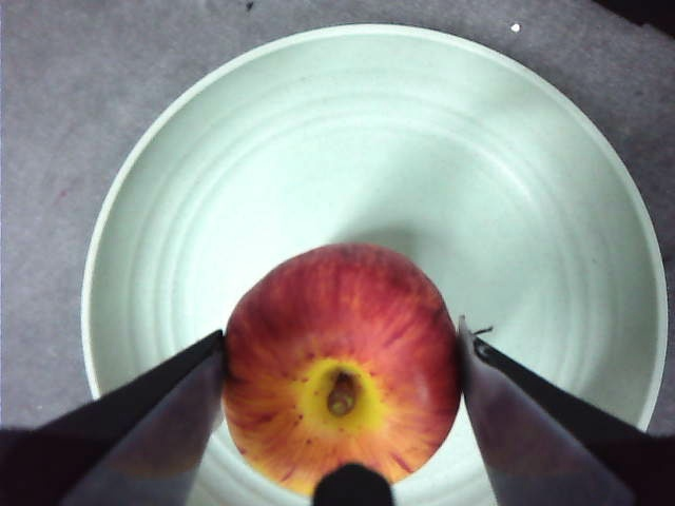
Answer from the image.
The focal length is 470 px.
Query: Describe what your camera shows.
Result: Your gripper's two fingers are on either side of a red and yellow apple, over a pale green round plate on a grey surface.
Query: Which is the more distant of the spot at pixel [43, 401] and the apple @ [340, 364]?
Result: spot at pixel [43, 401]
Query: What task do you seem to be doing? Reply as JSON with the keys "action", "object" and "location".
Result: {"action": "picking up or placing", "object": "apple", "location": "plate"}
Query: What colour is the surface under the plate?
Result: The surface under the plate is grey.
